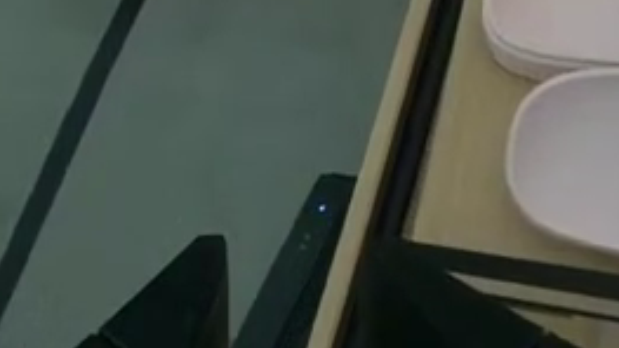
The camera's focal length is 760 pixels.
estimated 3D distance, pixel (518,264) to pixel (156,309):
29 centimeters.
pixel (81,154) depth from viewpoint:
170 centimeters.
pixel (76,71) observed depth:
182 centimeters.
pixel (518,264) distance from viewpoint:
35 centimeters.
